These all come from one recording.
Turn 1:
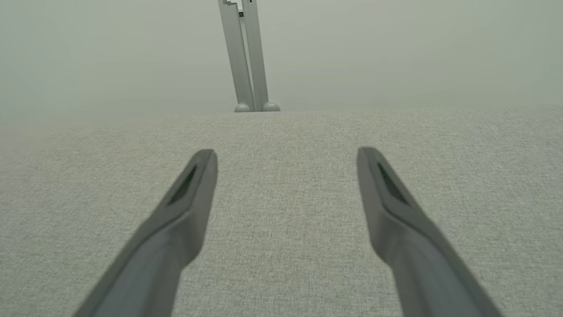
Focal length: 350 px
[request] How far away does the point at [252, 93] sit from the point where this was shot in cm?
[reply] 80.9 cm.
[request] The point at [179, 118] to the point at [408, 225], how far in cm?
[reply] 45.4 cm.
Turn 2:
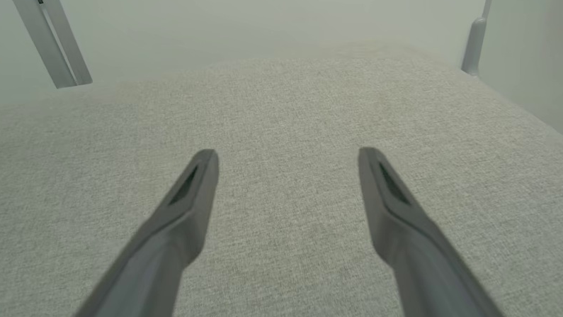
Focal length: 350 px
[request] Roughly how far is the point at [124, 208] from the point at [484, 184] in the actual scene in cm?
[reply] 25.7 cm.
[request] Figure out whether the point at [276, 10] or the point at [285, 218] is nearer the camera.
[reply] The point at [285, 218].
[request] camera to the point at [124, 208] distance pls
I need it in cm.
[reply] 24.7 cm.
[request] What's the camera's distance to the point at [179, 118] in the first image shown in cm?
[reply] 49.3 cm.
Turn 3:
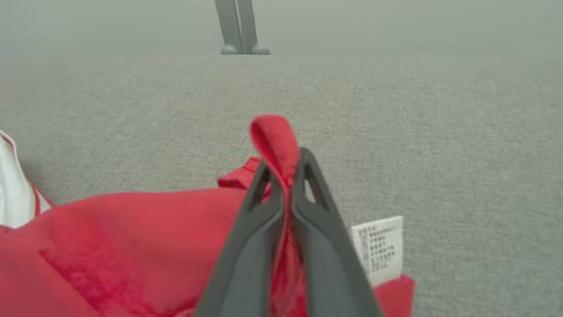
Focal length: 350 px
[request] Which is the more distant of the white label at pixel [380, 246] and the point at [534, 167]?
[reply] The point at [534, 167].
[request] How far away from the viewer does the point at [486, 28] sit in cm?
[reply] 62.7 cm.
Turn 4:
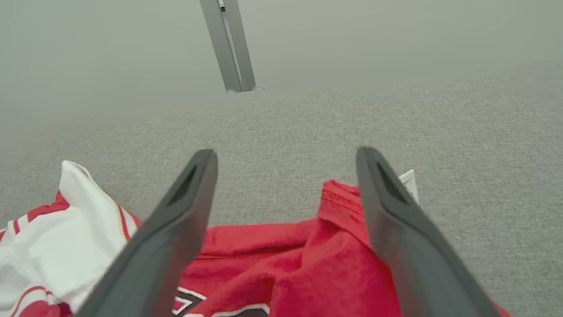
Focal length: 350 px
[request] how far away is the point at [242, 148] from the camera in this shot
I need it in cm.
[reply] 35.3 cm.
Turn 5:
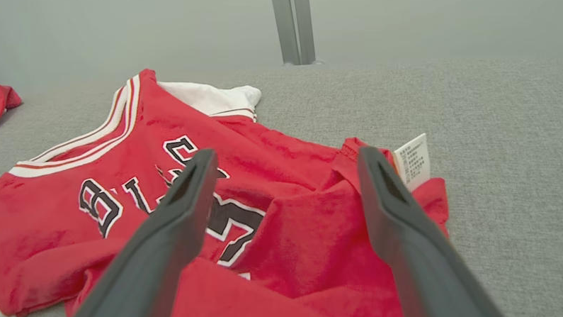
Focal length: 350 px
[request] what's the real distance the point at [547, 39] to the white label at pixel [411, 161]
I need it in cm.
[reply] 64.7 cm.
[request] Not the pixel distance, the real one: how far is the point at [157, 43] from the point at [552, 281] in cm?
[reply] 84.8 cm.
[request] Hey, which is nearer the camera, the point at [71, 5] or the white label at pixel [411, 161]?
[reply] The white label at pixel [411, 161].
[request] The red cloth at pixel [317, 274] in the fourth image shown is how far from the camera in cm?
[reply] 17.7 cm.
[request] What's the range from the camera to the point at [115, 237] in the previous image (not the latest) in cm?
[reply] 24.4 cm.
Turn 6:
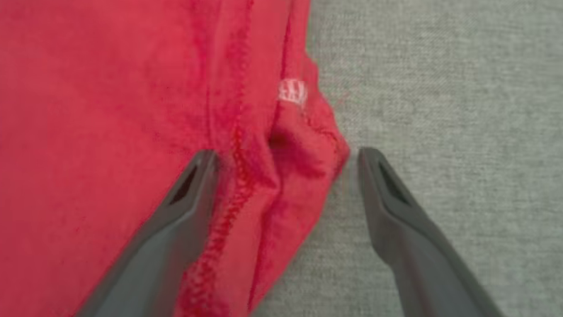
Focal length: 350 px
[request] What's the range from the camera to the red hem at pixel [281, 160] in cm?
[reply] 10.2 cm.
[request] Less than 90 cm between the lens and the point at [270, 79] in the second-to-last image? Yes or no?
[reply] Yes.
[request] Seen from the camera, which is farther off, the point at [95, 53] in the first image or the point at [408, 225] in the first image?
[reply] The point at [95, 53] in the first image.
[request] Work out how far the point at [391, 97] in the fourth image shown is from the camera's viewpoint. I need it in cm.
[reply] 40.4 cm.
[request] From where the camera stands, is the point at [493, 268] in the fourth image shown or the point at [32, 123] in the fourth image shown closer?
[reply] The point at [493, 268] in the fourth image shown.
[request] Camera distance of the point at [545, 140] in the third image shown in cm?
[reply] 26.3 cm.
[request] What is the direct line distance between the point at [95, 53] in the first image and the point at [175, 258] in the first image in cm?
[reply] 86.3 cm.
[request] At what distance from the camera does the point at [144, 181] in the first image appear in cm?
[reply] 36.0 cm.
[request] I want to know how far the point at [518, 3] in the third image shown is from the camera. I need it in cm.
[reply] 59.0 cm.
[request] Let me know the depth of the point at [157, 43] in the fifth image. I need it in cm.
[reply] 82.1 cm.
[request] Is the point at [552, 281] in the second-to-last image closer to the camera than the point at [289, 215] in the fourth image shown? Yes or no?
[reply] Yes.
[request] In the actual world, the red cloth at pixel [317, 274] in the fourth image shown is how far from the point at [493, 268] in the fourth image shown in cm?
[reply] 11.6 cm.
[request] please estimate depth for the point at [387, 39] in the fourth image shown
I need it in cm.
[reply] 72.7 cm.
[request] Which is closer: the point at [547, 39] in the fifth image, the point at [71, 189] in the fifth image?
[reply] The point at [71, 189] in the fifth image.
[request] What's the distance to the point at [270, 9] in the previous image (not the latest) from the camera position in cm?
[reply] 71.6 cm.
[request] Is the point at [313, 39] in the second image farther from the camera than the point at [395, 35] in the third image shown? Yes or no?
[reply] Yes.
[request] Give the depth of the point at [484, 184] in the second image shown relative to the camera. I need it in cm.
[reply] 25.4 cm.
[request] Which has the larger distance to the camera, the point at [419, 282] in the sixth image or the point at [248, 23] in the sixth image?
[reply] The point at [248, 23] in the sixth image.
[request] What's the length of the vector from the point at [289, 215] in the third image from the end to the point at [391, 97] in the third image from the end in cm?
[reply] 21.4 cm.
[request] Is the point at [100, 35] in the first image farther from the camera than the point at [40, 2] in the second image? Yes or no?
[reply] Yes.
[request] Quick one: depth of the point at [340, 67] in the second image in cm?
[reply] 41.5 cm.
